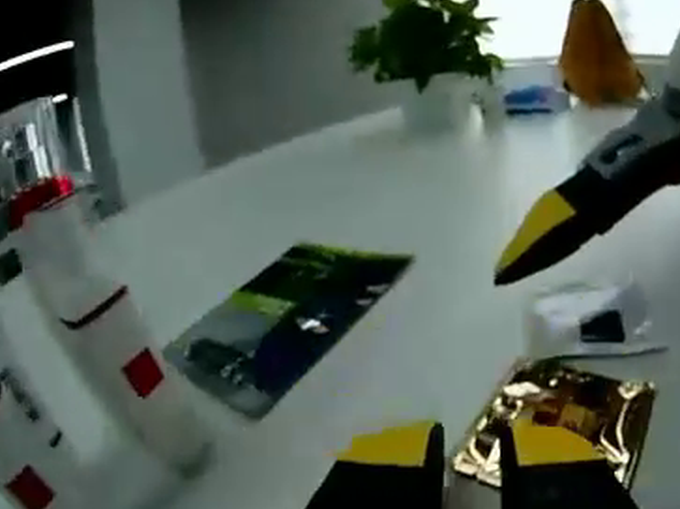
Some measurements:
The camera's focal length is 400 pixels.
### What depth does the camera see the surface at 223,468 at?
15.0 centimetres

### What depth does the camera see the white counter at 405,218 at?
35.7 centimetres

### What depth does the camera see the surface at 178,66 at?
255.9 centimetres

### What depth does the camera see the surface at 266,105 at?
303.6 centimetres

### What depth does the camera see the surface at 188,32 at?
323.4 centimetres

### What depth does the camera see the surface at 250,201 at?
58.0 centimetres

